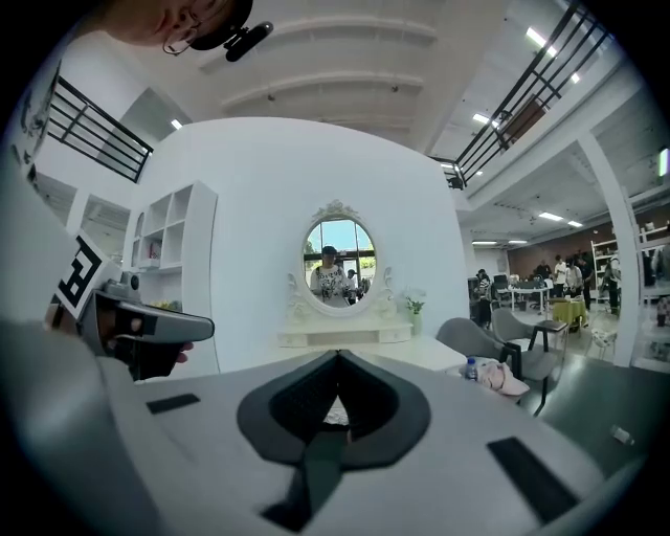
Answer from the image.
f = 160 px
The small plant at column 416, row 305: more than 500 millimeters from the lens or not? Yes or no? Yes.
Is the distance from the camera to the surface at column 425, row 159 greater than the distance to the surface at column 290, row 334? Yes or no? Yes.
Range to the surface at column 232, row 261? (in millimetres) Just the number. 946
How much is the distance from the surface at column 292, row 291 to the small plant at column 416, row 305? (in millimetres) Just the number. 723
